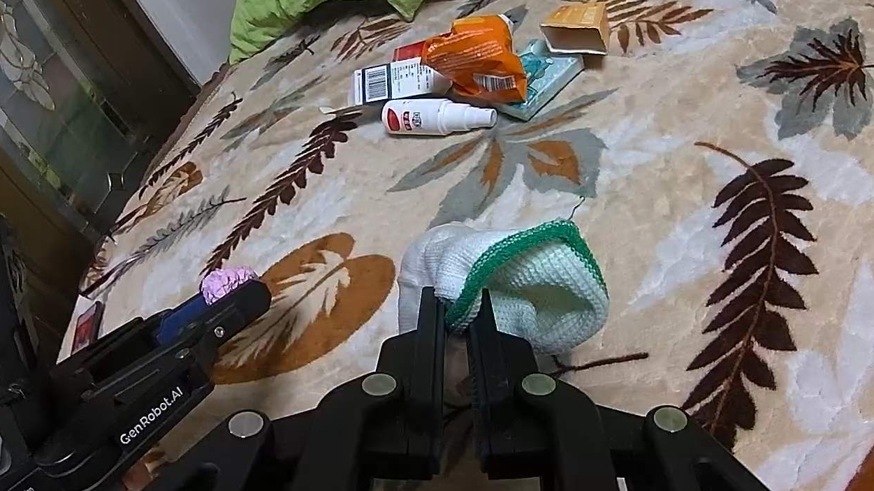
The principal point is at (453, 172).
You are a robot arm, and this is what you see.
how far is the white bottle from the camera along each axis (x right, y down, z forward)? give three numbers in inches.
Answer:
-1.3, -2.2, 13.6
Output the position of the orange wrapper relative to the camera: x, y, z in inches, axes x right, y down, z forward.
Answer:
0.8, -3.6, 11.6
